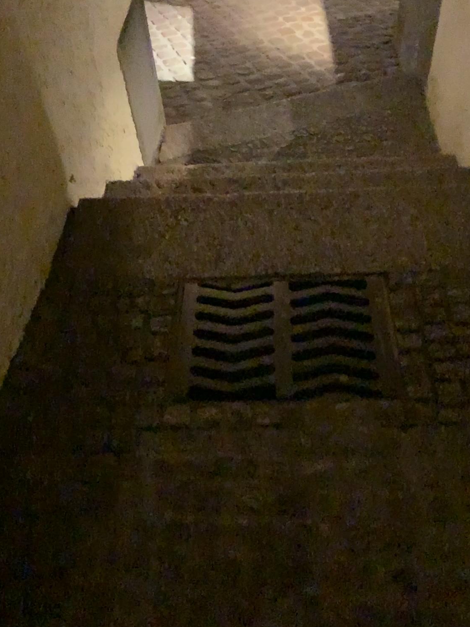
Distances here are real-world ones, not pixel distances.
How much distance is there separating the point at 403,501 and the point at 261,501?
278 millimetres

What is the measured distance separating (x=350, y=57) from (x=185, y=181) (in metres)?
1.97

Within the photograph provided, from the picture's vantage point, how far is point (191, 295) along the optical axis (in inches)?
67.6

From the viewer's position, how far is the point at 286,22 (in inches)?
165

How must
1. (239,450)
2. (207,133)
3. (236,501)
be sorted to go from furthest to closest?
(207,133) → (239,450) → (236,501)

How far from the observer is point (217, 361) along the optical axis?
5.18 ft

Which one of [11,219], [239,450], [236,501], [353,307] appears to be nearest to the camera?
[236,501]

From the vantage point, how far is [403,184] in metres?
1.98

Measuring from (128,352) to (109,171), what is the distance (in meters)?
0.97

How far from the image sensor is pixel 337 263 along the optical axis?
5.76 ft

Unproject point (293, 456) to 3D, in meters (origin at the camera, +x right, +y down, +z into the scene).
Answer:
(0.12, 0.29, 1.39)

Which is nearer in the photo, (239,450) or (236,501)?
(236,501)

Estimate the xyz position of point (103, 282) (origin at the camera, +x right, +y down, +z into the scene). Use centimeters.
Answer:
(-34, -8, 176)

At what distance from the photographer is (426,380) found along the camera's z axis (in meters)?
1.50

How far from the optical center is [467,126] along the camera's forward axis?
2.43m

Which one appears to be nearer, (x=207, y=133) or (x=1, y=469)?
(x=1, y=469)

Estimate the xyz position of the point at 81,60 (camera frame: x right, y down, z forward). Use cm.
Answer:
(-46, -76, 200)

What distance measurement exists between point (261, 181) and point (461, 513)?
1.41 metres

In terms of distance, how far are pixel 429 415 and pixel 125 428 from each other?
2.14 feet

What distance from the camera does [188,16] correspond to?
427 cm

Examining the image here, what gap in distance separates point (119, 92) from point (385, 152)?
114 centimetres

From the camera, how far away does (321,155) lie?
281cm

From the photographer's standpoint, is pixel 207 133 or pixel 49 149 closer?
pixel 49 149
